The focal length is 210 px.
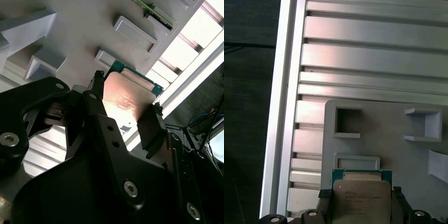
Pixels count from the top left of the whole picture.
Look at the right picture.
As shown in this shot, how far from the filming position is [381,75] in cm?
28.7

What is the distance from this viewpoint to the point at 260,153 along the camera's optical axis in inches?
45.71

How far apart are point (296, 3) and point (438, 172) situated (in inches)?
11.71

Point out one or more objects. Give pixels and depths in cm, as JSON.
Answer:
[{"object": "cpu", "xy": [361, 206], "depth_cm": 14.9}]

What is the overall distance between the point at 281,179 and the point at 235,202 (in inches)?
41.65

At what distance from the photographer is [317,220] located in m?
0.102

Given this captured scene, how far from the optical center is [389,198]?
0.149 meters

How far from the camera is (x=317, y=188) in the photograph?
0.283 m

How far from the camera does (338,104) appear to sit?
0.243m

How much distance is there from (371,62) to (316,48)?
79mm

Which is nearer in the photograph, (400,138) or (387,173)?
(387,173)

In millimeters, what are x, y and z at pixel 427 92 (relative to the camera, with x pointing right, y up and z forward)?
(127, 28, 281)

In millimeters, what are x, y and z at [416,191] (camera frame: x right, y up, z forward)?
(107, -105, 266)

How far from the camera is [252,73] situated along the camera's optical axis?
120.6cm

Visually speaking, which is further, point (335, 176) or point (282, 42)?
point (282, 42)

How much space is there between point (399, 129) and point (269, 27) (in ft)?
3.846

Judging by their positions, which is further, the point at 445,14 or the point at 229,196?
the point at 229,196

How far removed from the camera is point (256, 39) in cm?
122.1
